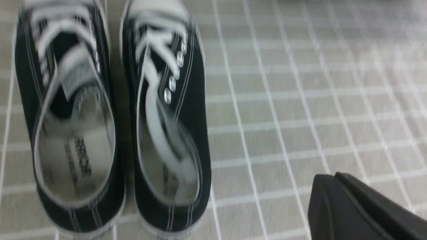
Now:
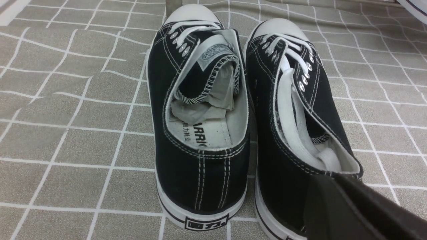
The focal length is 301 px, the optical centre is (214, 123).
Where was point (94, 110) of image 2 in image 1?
out of view
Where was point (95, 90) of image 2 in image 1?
out of view
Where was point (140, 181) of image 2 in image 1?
[32, 197]
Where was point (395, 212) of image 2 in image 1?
on the gripper
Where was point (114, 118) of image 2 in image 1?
out of view
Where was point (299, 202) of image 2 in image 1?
[160, 216]
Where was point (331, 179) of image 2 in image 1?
on the gripper
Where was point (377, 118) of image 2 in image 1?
[248, 90]
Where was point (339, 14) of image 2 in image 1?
out of view
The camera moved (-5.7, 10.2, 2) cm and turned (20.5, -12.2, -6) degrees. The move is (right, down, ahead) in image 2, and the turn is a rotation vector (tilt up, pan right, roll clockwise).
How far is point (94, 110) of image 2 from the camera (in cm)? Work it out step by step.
In image 1: out of view, so can't triangulate
Estimated depth ≈ 29.2 cm
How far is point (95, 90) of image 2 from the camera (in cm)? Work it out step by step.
In image 1: out of view, so can't triangulate
Estimated depth ≈ 31.1 cm
